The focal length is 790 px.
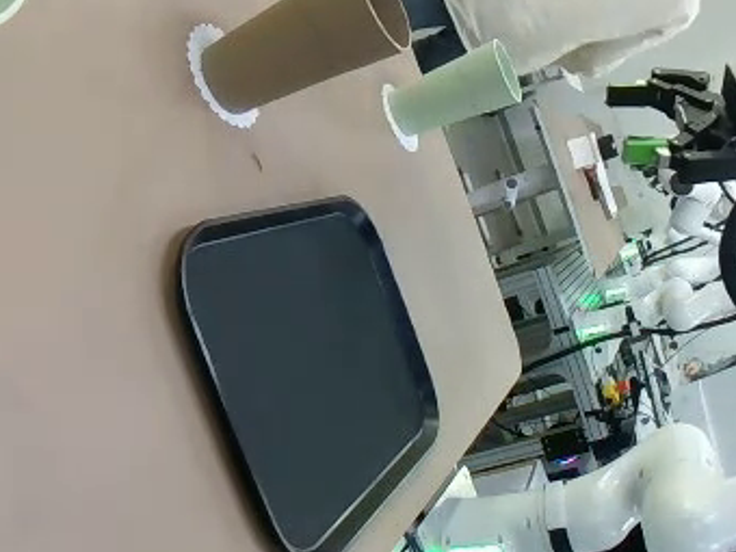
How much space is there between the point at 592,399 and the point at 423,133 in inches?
60.61

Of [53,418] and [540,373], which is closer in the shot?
[53,418]

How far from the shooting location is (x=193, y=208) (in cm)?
56.1

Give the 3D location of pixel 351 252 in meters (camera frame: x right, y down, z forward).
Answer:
(-0.016, -0.024, 0.768)

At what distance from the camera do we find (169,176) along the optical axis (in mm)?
547

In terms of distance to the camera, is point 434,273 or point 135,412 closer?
point 135,412

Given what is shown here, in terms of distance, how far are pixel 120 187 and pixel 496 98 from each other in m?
0.584

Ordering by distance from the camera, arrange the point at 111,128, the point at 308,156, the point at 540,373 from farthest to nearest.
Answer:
the point at 540,373 > the point at 308,156 > the point at 111,128

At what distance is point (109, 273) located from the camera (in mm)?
461

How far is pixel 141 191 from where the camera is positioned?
512 millimetres

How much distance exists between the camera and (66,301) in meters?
0.420

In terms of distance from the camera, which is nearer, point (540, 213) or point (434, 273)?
point (434, 273)

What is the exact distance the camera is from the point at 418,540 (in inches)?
38.59

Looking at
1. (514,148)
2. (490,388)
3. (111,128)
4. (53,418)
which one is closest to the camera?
(53,418)

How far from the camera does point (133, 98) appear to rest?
0.534 m

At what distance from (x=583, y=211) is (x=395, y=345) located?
1.861m

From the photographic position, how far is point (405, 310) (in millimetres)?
810

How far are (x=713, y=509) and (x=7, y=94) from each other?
88.7 cm

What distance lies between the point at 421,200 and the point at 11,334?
68.9cm

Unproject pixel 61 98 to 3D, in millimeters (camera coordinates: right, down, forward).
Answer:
(-194, -113, 464)

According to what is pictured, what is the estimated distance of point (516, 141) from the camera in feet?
9.902

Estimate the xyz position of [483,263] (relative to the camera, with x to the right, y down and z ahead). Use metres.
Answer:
(0.175, -0.020, 1.177)

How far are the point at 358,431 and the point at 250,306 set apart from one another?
0.162 meters
